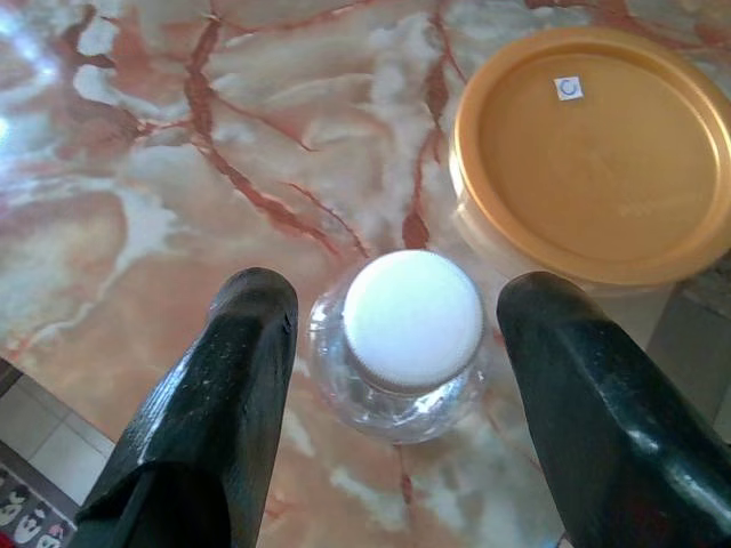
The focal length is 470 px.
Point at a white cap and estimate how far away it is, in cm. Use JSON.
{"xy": [412, 313], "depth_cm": 8.7}
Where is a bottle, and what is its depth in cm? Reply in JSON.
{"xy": [400, 345], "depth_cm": 8.5}
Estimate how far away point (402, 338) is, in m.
0.086
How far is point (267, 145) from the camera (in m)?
0.253
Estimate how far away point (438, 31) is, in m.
0.278
